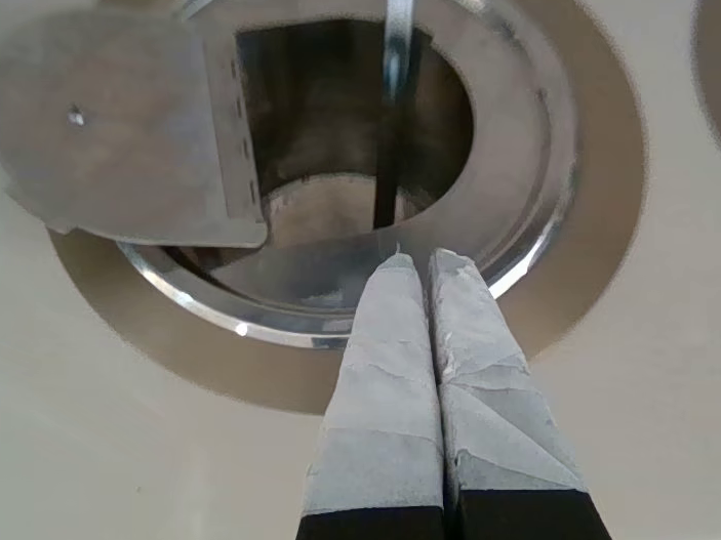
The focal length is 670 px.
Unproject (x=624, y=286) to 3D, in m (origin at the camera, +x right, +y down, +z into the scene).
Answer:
(0.129, 0.008, 0.325)

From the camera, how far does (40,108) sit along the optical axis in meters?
0.30

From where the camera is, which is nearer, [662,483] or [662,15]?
[662,483]

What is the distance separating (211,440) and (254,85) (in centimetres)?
19.3

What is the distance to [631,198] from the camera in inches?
13.51

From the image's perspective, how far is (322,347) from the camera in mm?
298

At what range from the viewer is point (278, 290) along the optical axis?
0.31m

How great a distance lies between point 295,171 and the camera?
359 mm

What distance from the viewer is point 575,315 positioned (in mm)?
316

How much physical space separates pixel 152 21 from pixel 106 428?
20.7 cm

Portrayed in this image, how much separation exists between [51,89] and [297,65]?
129 mm

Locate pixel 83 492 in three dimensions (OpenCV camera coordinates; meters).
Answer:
(-0.117, 0.094, 0.275)

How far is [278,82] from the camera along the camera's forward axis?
0.37 metres

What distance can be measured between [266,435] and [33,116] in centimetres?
17.4

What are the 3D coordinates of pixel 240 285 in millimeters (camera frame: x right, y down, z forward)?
(-56, 7, 311)

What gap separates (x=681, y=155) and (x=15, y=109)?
0.33 m

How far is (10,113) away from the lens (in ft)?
0.96

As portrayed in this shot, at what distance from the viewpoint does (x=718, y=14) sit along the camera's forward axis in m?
0.40

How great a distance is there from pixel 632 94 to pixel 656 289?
11.6cm

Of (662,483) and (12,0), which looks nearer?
(662,483)
